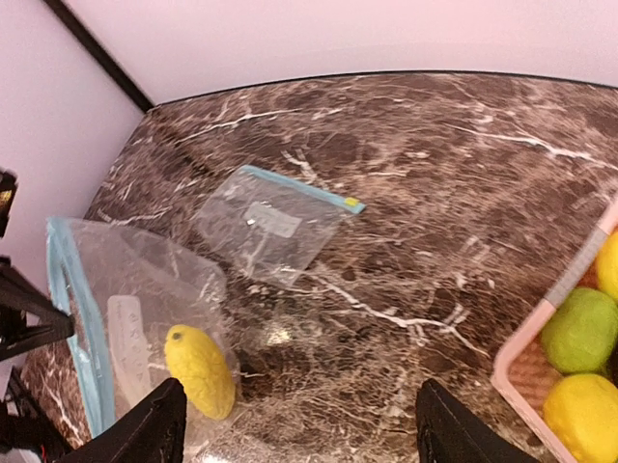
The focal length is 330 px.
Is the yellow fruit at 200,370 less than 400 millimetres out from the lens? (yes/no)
Yes
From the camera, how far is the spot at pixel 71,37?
About 547 millimetres
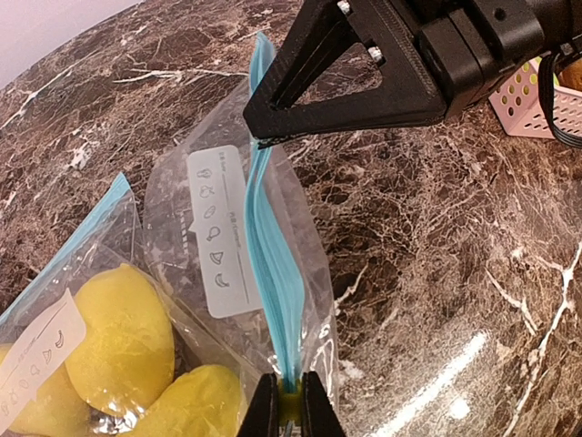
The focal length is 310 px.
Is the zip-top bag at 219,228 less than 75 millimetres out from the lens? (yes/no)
No
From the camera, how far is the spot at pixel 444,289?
About 193 millimetres
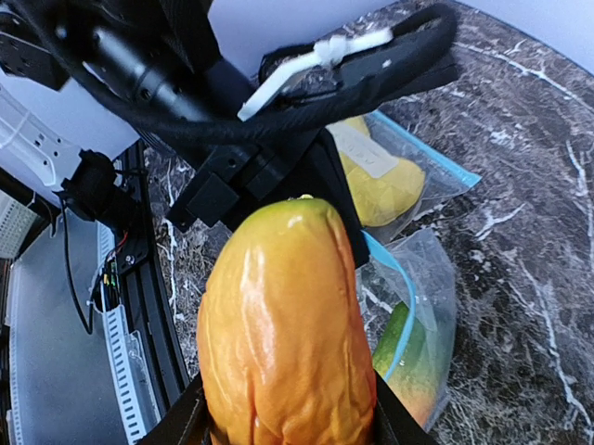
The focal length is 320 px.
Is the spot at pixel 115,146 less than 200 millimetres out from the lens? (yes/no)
No
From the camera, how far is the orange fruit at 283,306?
About 59 millimetres
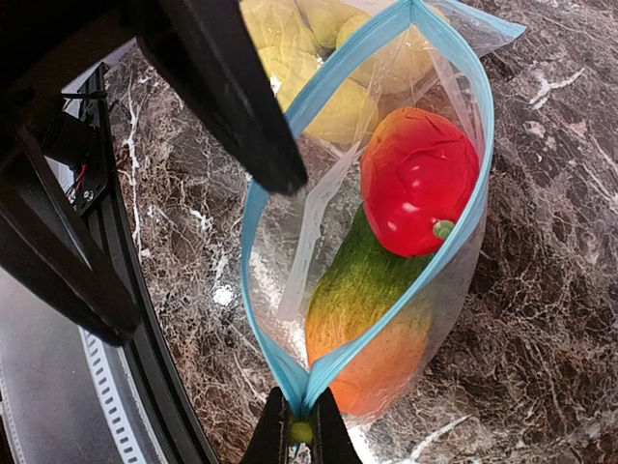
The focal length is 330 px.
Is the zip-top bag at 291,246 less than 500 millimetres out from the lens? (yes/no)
Yes
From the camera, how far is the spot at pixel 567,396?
About 136 millimetres
